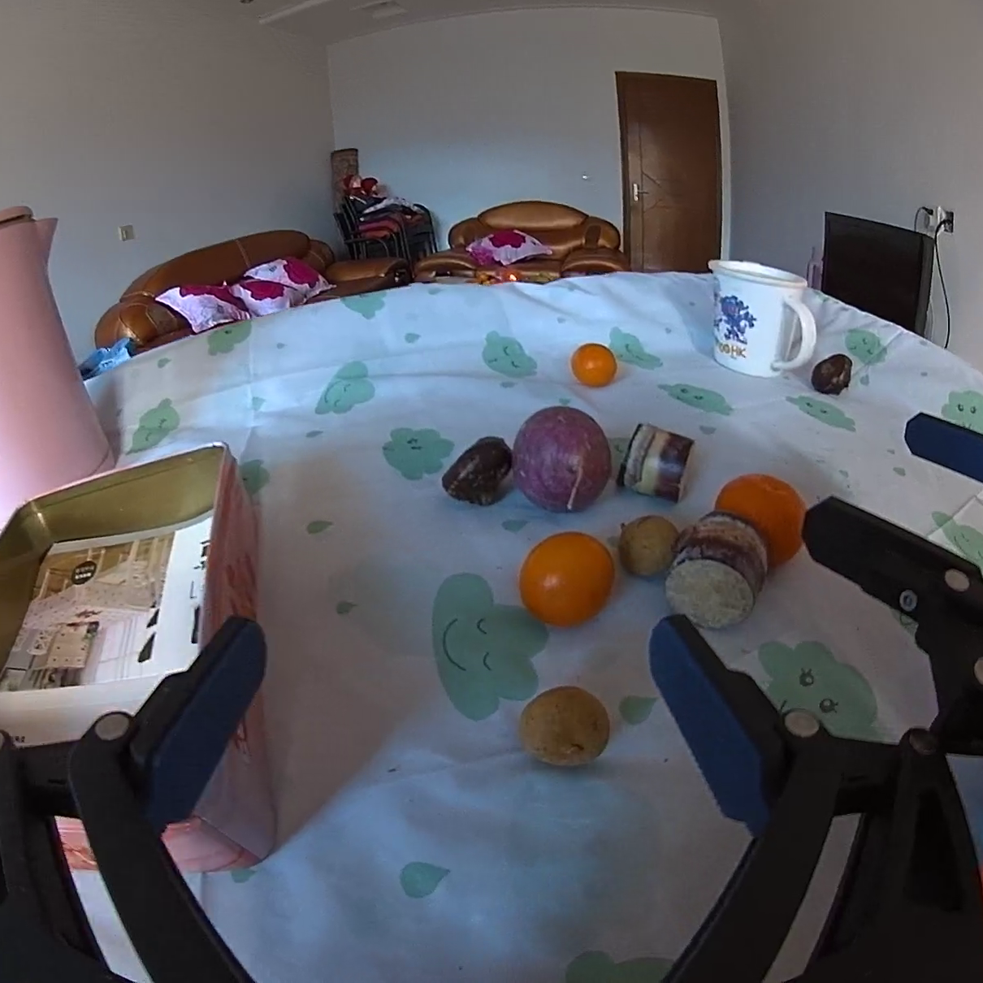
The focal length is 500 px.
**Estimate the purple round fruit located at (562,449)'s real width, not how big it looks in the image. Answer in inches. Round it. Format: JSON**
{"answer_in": 2}

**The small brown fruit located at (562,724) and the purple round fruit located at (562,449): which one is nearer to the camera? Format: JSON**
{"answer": "small brown fruit"}

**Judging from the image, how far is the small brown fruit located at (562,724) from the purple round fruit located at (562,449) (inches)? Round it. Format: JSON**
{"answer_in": 5}

